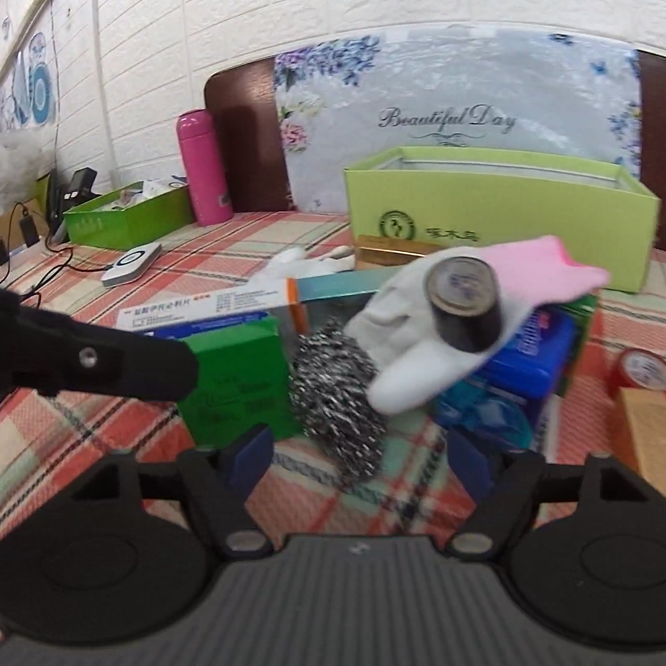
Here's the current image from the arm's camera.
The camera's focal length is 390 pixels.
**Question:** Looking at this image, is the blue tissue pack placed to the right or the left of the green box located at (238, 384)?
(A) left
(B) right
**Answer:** B

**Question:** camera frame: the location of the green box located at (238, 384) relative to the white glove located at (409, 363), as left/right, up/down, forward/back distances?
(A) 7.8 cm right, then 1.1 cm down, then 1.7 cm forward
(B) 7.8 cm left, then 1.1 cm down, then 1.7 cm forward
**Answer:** B

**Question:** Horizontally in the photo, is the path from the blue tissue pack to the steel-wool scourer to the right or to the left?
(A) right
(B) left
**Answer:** B

